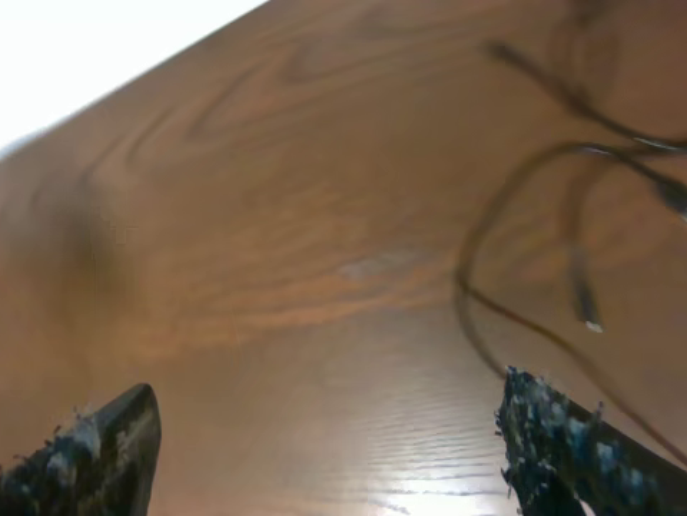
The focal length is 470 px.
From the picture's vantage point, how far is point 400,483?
42.0 cm

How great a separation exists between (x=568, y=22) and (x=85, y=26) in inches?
18.49

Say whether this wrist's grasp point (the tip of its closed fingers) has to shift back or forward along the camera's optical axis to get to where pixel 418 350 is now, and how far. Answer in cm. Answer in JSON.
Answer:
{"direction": "forward", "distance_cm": 32.4}

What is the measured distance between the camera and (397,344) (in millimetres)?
427

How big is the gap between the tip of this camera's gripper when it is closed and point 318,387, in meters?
0.374

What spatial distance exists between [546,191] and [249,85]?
32.4 centimetres

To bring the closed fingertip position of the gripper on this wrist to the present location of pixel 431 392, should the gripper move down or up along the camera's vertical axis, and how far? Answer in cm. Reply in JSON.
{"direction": "down", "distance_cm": 8.3}

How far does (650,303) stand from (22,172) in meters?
0.791

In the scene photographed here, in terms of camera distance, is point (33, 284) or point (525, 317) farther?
point (33, 284)

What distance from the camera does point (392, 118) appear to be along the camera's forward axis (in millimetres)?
438

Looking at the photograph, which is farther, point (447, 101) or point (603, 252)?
point (447, 101)

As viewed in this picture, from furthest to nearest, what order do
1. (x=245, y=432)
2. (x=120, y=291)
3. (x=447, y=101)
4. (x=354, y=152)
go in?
(x=120, y=291), (x=245, y=432), (x=354, y=152), (x=447, y=101)

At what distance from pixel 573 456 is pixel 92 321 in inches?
25.08

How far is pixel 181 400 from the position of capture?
1.721 feet

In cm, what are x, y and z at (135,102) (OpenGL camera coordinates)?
(-26.6, 19.8, -57.6)

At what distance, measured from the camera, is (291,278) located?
0.473 metres

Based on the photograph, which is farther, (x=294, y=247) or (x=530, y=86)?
(x=294, y=247)

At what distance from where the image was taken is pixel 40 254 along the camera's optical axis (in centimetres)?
63.9

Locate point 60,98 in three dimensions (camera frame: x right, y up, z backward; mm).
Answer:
(-372, 210, -586)

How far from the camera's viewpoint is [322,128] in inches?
18.40

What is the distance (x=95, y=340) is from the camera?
58.6 cm

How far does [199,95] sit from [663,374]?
0.520 meters

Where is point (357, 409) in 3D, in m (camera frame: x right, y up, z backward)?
(0.012, -0.142, -0.439)

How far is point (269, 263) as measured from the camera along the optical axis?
485mm

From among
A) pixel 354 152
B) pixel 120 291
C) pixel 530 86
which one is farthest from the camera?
pixel 120 291

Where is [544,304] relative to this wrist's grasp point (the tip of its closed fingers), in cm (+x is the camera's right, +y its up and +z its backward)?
(16.6, -0.3, -28.6)

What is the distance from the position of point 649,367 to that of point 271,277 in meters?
0.333
